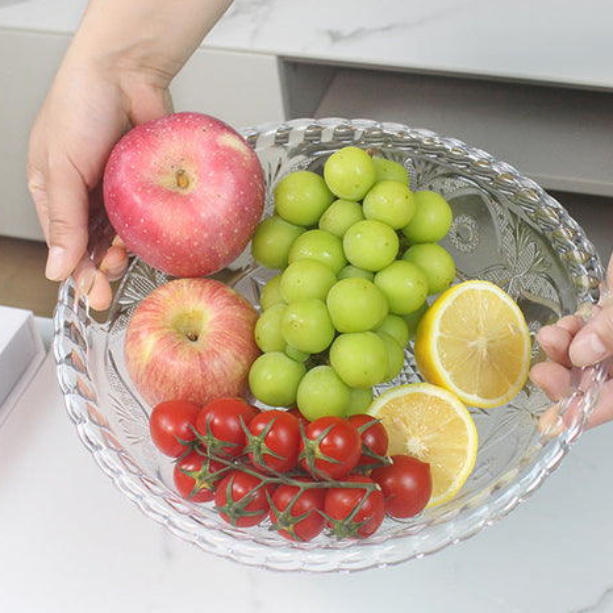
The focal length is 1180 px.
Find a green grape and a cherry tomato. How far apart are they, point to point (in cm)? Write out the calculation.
Green grape: at (275, 379), depth ≈ 58.9 cm
Cherry tomato: at (404, 486), depth ≈ 53.8 cm
Gap across the image ≈ 7.6 cm
Depth gap = 58.9 - 53.8 = 5.1 cm
Straight-line distance = √(gap across the image² + depth gap²) = √(7.6² + 5.1²) = 9.2 cm
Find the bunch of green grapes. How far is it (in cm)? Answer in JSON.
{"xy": [343, 280], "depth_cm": 58.6}
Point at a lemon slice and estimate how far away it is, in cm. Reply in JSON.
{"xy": [475, 343], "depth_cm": 61.2}
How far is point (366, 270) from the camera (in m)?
0.611
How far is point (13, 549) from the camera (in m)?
0.599
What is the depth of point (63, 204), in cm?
64.0
